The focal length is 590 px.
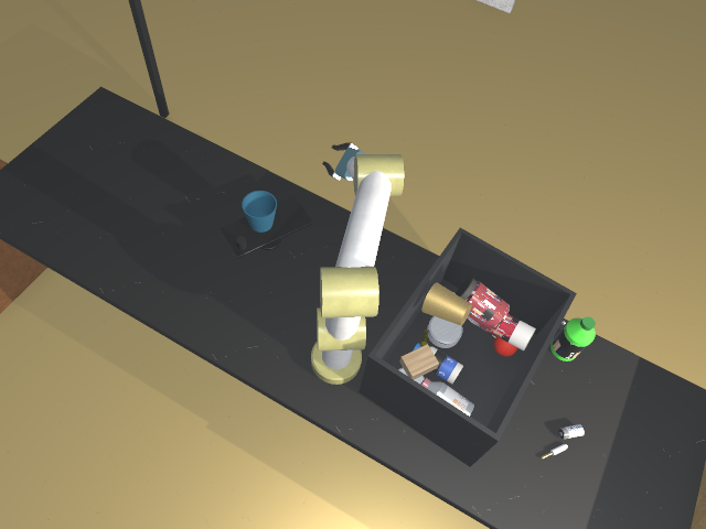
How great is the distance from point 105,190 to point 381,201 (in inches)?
33.92

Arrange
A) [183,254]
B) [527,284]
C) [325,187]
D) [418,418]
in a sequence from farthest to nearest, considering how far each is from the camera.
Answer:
[325,187]
[183,254]
[527,284]
[418,418]

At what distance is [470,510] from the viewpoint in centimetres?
126.9

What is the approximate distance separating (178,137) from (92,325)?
2.944 feet

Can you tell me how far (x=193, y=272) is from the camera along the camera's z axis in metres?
1.519

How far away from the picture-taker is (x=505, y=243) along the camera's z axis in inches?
101.23

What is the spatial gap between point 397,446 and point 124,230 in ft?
2.960

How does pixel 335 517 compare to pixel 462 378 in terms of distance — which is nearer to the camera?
pixel 462 378

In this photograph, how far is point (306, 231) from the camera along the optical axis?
1613 millimetres

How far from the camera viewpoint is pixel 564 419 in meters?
1.392

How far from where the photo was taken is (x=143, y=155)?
1.707 metres

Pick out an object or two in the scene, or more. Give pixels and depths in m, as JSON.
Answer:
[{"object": "block", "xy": [419, 362], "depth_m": 1.346}, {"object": "cup", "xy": [446, 305], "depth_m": 1.273}, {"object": "jar", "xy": [483, 304], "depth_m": 1.307}]

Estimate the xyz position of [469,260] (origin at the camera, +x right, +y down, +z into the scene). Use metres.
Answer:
(0.285, -0.009, 1.441)

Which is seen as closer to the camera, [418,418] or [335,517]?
[418,418]

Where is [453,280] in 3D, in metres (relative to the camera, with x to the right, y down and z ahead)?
(0.264, 0.042, 1.541)

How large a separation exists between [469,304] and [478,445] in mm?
293

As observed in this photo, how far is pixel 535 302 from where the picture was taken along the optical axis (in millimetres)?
1409

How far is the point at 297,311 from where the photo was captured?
58.46 inches
